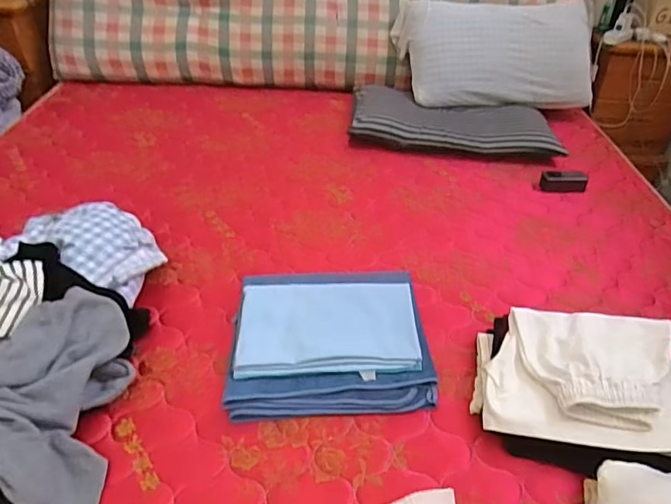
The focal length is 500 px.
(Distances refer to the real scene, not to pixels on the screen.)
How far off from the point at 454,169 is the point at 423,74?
40.0 centimetres

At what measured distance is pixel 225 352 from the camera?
0.948m

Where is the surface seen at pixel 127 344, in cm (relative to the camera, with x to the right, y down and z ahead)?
(-34.8, 15.7, 90.3)

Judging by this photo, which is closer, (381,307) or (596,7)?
(381,307)

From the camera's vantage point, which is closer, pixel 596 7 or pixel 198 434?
pixel 198 434

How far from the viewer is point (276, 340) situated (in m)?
0.897

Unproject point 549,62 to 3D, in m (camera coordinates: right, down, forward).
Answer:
(0.764, -0.675, 1.721)

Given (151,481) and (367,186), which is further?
(367,186)

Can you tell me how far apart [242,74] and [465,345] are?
55.09 inches

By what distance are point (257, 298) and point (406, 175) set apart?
0.718m

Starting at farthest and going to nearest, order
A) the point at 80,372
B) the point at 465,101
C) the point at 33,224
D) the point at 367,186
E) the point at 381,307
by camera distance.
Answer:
the point at 465,101 > the point at 367,186 > the point at 33,224 > the point at 381,307 > the point at 80,372

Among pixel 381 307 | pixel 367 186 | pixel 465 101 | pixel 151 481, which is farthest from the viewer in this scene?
pixel 465 101

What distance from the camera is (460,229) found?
1.301 m

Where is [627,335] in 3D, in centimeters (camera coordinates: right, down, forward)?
(48.8, 14.0, 78.8)

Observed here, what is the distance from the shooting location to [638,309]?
1055 mm

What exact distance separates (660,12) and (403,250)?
1.592 metres

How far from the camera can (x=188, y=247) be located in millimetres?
1209

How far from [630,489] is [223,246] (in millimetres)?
930

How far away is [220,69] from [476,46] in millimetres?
921

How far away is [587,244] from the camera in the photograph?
126.5cm

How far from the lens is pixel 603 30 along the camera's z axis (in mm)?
1884

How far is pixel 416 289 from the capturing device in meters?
1.100

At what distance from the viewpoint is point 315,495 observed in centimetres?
72.8
